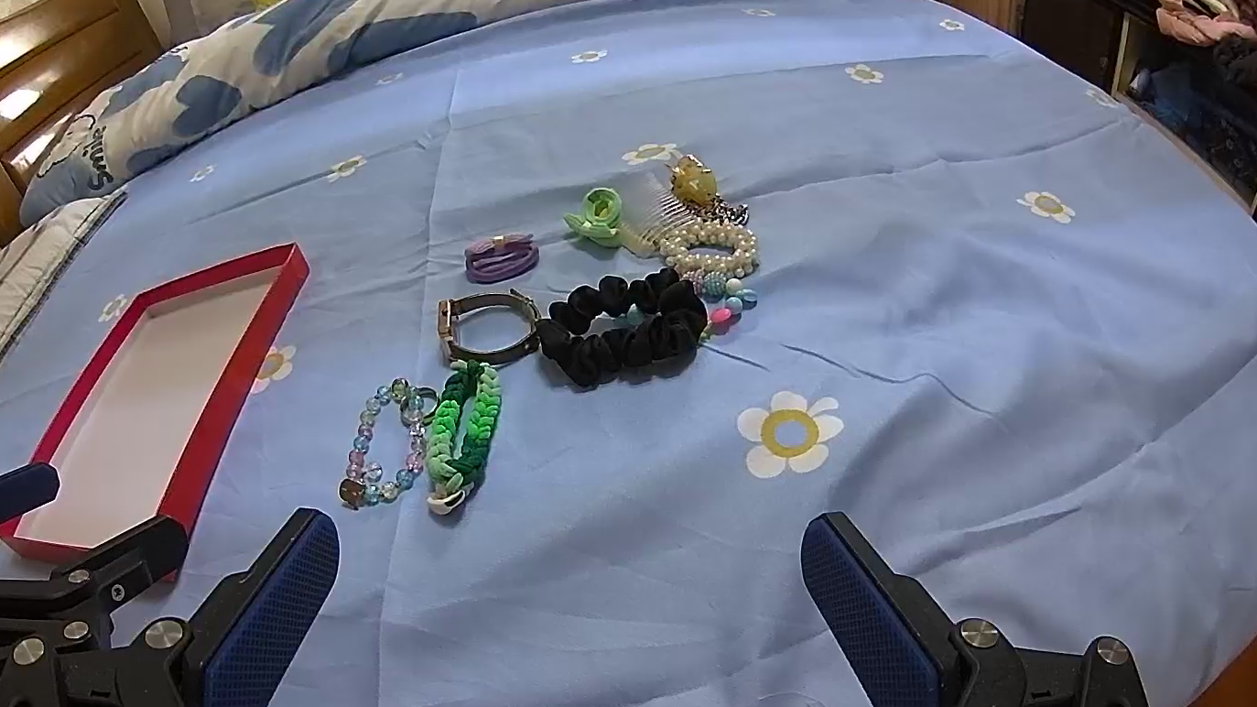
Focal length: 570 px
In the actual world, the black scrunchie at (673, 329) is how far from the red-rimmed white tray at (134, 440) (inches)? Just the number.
15.0

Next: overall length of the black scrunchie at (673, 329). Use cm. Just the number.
8.6

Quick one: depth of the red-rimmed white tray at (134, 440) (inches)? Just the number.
12.7

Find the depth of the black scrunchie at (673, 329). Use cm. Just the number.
27.7

